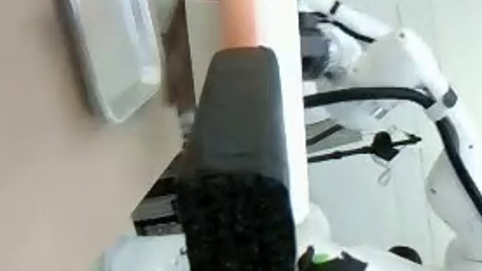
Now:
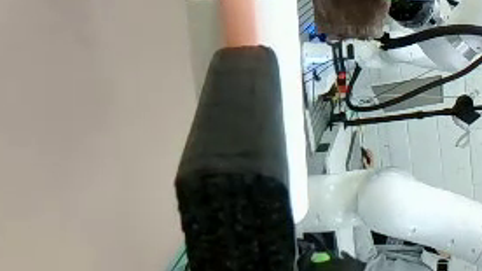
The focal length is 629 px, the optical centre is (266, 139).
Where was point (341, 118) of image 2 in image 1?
hidden
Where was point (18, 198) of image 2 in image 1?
out of view
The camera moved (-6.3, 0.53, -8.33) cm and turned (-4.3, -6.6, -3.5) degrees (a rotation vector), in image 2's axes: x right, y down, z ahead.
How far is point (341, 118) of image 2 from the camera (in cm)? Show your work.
In image 1: hidden, so can't triangulate
Estimated depth ≈ 273.5 cm
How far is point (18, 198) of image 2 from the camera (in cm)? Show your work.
In image 1: out of view, so can't triangulate
Estimated depth ≈ 44.0 cm
